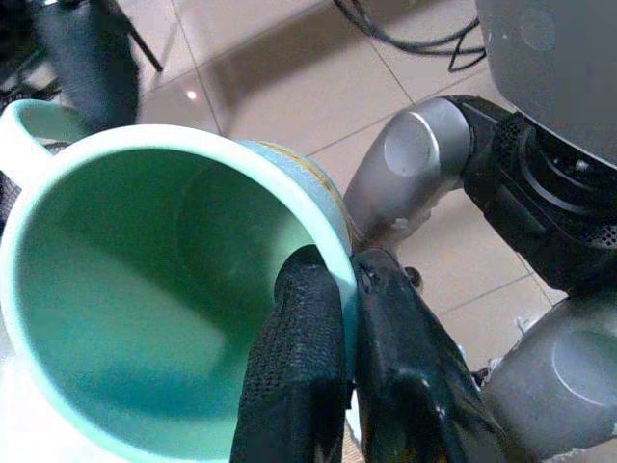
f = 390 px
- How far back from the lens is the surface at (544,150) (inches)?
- 9.6 inches
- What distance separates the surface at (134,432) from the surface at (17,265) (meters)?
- 0.043 meters
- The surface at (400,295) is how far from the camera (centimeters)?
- 6.9 centimeters
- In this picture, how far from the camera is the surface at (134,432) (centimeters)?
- 8.6 centimeters
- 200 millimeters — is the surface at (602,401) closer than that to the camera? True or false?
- false
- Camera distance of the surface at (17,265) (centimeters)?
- 8.1 centimeters
